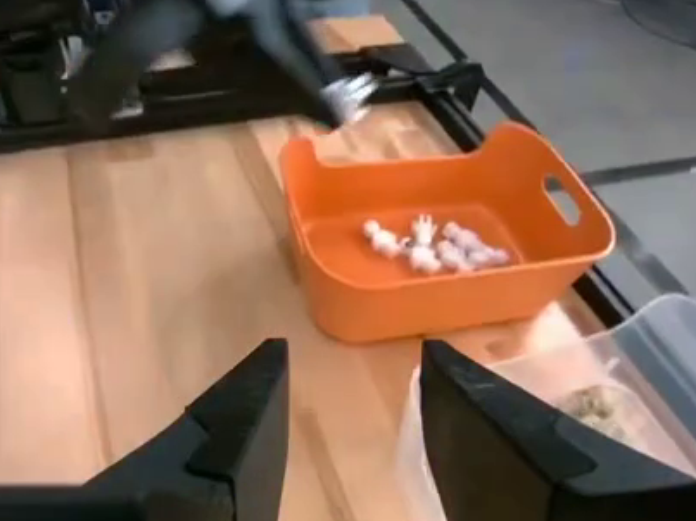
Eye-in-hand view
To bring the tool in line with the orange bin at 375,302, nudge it right.
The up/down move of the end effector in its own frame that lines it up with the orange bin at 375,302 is 2.9 in down.
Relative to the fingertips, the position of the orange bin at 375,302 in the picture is higher.
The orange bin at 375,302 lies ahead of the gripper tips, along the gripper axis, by 8.0 in.
